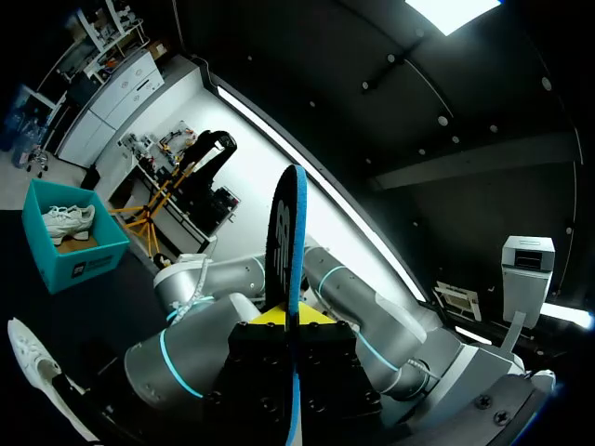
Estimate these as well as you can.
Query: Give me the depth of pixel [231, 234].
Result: 296 cm
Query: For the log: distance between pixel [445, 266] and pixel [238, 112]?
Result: 513 cm
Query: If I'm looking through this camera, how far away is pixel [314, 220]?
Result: 334 cm
